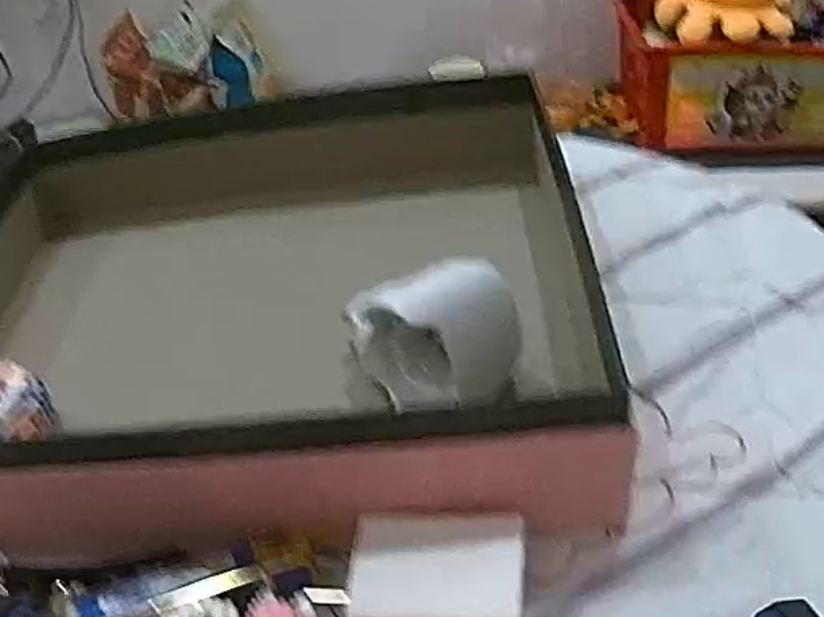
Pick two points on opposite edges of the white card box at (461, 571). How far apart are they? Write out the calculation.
Physical size ≈ 5.0 cm
Edge pixels: (351, 571), (523, 571)
Size in pixels = 523 − 351 = 172 px
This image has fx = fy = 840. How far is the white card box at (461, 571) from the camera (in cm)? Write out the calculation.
Distance from the camera = focal length × physical size ÷ size in pixels = 840 × 5.0 ÷ 172 = 24.4 cm
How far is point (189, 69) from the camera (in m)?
1.125
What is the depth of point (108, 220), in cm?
44.4
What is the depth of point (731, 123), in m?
1.010
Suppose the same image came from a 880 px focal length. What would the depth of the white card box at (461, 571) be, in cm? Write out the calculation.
Distance from the camera = focal length × physical size ÷ size in pixels = 880 × 5.0 ÷ 172 = 25.6 cm
